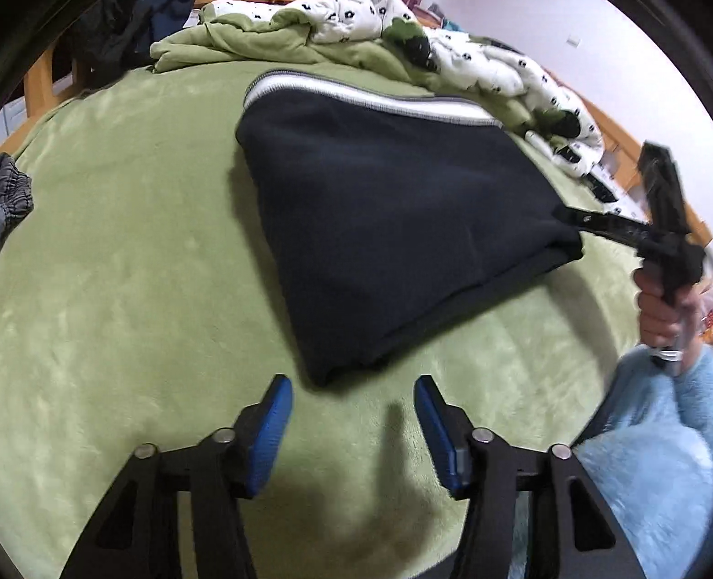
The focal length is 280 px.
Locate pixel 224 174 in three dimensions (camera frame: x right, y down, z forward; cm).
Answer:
(-11.0, -9.9, 20.5)

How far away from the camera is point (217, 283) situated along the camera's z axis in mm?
146

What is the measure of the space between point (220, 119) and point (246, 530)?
383 mm

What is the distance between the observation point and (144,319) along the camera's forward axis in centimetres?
12.0

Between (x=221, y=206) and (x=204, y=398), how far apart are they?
13.5cm

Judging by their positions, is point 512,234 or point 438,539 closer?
point 438,539

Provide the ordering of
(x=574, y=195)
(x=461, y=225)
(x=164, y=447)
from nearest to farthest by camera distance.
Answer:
(x=164, y=447)
(x=461, y=225)
(x=574, y=195)

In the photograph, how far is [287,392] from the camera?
104 millimetres

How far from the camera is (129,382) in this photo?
0.325 feet

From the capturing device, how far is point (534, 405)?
0.16 metres

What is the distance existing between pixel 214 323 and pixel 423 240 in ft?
0.39

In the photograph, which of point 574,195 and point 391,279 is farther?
point 574,195

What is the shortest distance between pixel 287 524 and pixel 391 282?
122mm

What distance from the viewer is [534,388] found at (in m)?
0.17

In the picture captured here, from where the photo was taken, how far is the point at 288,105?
0.17 metres

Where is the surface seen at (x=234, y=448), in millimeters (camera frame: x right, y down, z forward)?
(-35, 45, 66)

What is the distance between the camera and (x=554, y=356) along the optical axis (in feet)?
0.63

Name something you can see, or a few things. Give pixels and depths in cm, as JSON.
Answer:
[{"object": "folded black fleece pants", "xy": [381, 230], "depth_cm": 14.3}]
